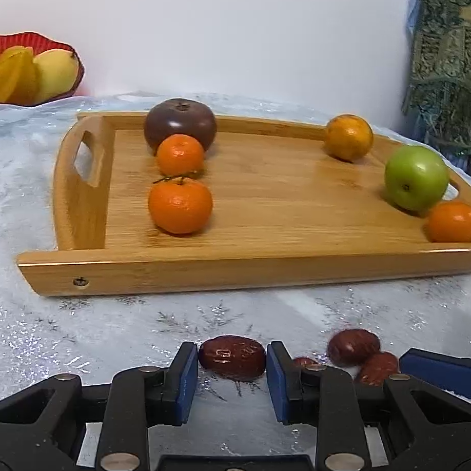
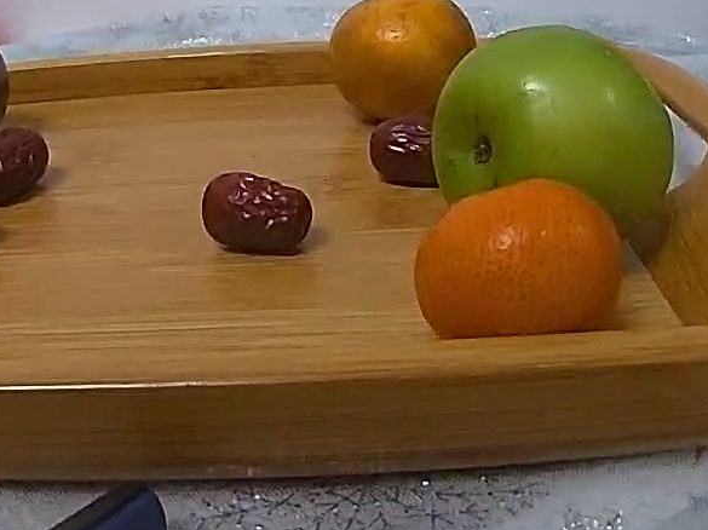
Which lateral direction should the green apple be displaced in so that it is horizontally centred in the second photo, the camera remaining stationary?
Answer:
left
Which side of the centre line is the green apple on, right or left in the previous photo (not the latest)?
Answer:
right
